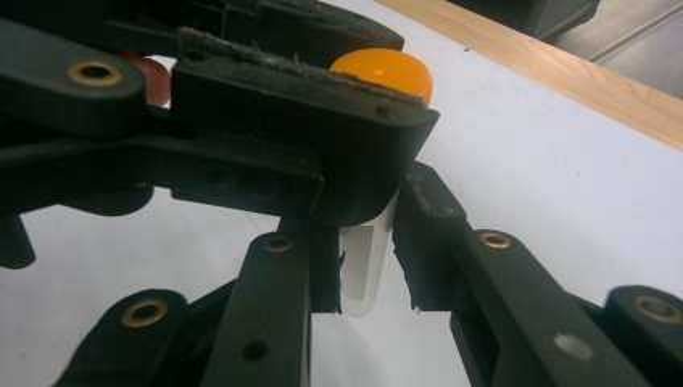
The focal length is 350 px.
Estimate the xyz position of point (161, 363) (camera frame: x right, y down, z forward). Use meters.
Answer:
(-0.026, 0.024, 0.050)

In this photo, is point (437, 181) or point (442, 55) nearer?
point (437, 181)

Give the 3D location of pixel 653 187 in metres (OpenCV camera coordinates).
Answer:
(0.201, -0.004, 0.223)

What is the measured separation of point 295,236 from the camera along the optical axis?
0.075 meters

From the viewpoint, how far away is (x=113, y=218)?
8.89 inches

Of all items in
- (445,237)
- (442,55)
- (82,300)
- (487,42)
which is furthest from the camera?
(487,42)

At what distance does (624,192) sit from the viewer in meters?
0.222

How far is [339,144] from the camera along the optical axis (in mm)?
53

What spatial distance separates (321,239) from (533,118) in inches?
10.10

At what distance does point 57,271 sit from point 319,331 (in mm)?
159

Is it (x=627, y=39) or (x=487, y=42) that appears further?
(x=627, y=39)

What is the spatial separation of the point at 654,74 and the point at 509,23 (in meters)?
0.730

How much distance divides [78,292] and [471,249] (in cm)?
21.8

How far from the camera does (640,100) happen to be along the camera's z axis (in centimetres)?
31.1

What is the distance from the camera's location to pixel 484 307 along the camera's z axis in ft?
0.209

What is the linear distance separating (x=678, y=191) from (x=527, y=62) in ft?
0.626

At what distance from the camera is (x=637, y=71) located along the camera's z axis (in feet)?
4.867

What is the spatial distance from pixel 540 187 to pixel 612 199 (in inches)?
1.69

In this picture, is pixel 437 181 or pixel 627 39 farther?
pixel 627 39

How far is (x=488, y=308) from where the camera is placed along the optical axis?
6.2 cm

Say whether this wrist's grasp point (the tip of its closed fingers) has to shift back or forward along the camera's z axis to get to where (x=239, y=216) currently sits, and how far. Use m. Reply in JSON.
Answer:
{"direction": "forward", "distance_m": 0.112}

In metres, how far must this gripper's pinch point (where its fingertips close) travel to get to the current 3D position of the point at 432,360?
0.097

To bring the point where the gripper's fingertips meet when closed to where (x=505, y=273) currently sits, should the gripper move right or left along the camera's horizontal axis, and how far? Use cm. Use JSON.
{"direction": "right", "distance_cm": 2.1}

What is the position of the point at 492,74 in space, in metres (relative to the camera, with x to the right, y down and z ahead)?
(0.134, -0.105, 0.309)

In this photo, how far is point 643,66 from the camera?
1.504 metres

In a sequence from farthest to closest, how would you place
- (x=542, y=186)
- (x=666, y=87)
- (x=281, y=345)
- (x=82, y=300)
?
(x=666, y=87)
(x=542, y=186)
(x=82, y=300)
(x=281, y=345)

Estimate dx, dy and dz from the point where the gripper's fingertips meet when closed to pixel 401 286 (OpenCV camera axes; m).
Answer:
(0.024, 0.044, 0.078)
